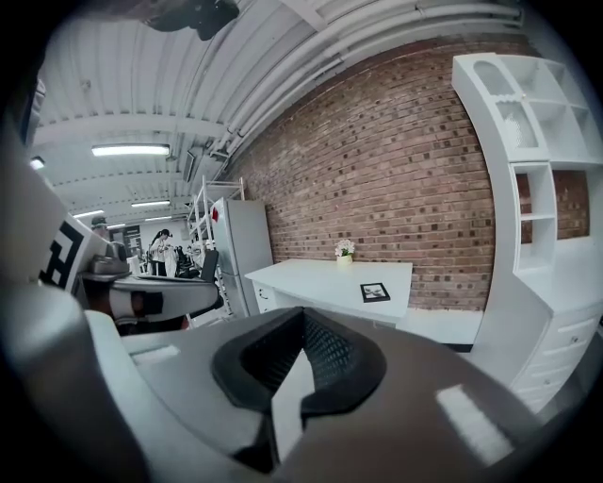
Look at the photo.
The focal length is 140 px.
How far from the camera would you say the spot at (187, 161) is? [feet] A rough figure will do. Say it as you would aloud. Seven feet.
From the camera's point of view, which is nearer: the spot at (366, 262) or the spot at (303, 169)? The spot at (366, 262).
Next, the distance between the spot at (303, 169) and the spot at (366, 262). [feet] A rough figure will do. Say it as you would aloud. Three feet.
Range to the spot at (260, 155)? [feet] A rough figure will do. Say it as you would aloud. Six feet.
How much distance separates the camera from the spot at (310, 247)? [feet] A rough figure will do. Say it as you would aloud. Five feet.
